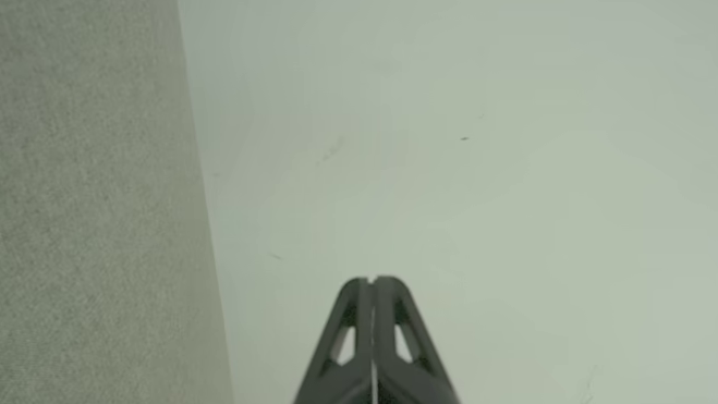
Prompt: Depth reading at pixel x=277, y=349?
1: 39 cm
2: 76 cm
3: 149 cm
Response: 2

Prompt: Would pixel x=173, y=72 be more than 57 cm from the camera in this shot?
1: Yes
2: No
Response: 2

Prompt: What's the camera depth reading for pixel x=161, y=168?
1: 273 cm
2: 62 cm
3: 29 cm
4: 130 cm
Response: 3

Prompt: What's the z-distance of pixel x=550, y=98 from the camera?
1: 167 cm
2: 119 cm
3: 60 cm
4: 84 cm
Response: 3

